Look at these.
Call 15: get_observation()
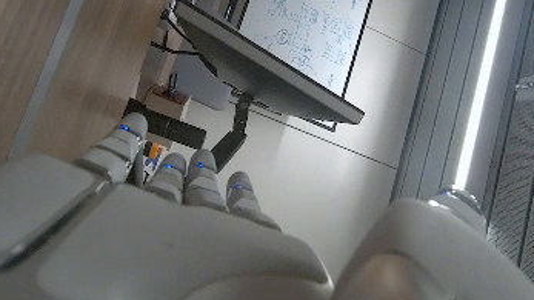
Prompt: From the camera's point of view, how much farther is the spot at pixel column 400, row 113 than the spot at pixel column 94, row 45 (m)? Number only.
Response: 2.06

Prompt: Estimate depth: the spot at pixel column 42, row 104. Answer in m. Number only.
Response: 0.27

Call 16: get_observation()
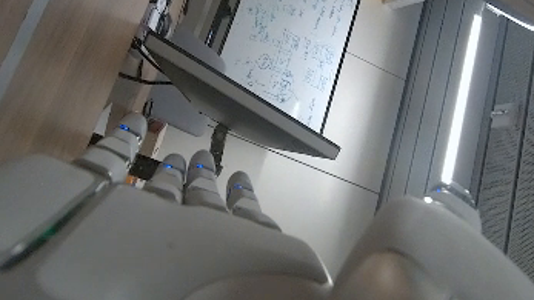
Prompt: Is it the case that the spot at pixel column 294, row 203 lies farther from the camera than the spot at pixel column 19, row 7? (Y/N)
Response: Y

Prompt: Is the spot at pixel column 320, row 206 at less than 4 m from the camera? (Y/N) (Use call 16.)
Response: Y

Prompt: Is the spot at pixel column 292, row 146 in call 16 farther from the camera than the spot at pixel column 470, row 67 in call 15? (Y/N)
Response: N

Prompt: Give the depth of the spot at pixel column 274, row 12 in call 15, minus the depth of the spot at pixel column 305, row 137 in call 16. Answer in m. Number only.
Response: 1.40

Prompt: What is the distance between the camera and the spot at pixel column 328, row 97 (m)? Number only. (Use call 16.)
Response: 2.11

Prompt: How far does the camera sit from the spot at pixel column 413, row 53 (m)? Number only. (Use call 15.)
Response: 2.37

